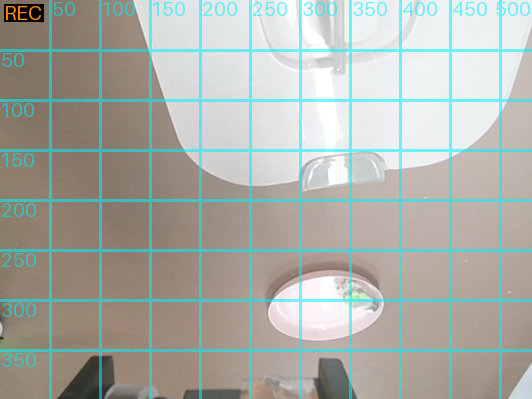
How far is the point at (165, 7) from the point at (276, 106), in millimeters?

95 mm

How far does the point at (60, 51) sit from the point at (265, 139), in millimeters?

244 mm

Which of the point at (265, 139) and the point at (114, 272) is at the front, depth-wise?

The point at (265, 139)

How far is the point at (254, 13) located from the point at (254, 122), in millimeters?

76 mm

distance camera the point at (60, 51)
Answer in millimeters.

445 mm

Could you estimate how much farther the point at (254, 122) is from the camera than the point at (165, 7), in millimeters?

57 mm

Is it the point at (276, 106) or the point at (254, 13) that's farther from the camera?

The point at (276, 106)

